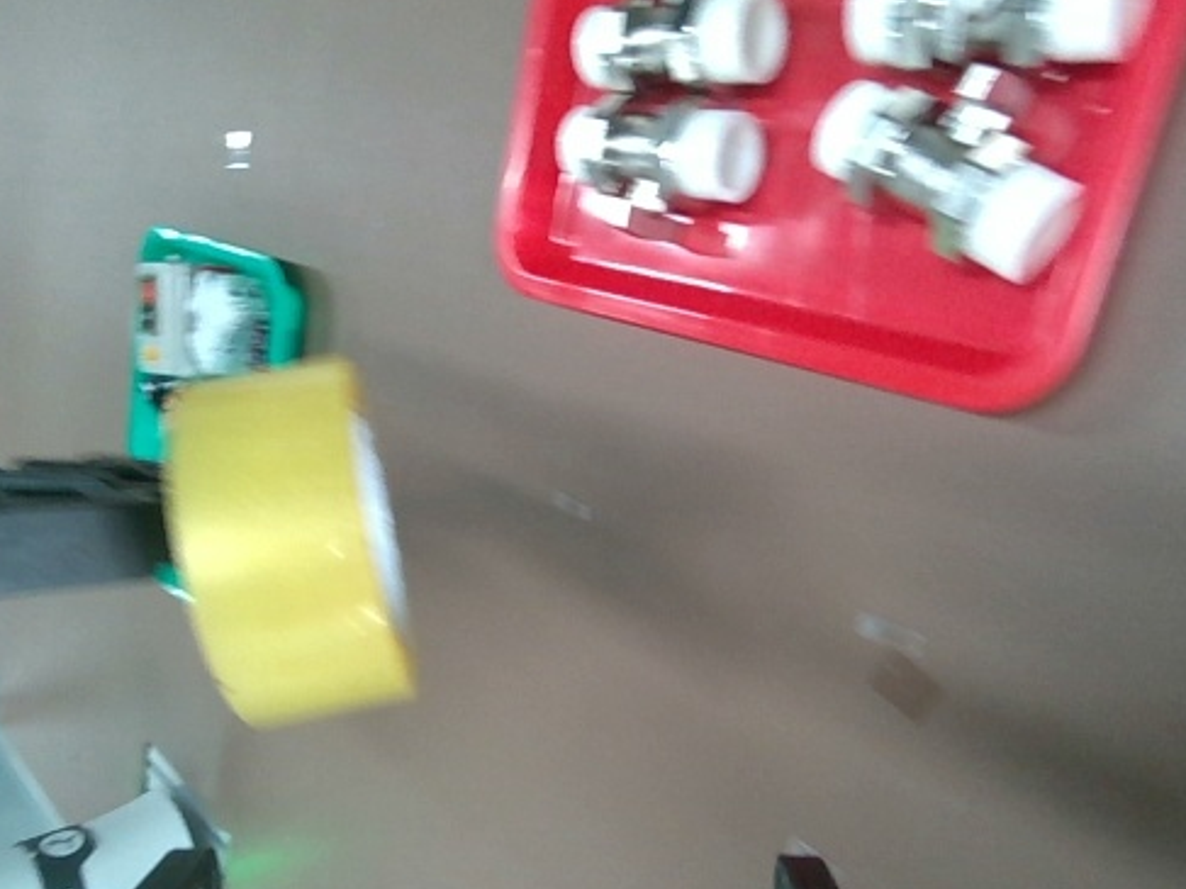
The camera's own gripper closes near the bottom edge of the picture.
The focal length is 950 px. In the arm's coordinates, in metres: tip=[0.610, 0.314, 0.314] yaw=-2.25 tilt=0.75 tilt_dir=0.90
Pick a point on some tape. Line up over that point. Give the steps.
Tape: at (291, 541)
Spot straight below the gripper: (1049, 602)
Error right in the image ≈ -0.142 m
Error up in the image ≈ 0.042 m
Image right, in the arm's axes = (cos(yaw), sin(yaw)) = (cos(-2.25), sin(-2.25)) = (-0.628, -0.778)
Image up, in the arm's axes = (-sin(yaw), cos(yaw)) = (0.778, -0.628)
Move = error right × image right + error up × image up = -0.142 × (-0.628, -0.778) + 0.042 × (0.778, -0.628) = (0.122, 0.084) m
New position = tip + move = (0.610, 0.314) + (0.122, 0.084) = (0.732, 0.398) m
Distance to move = √(0.122² + 0.084²) = 0.148 m
Already lined up (within 0.02 m)? 0.148 ≥ 0.02, so no
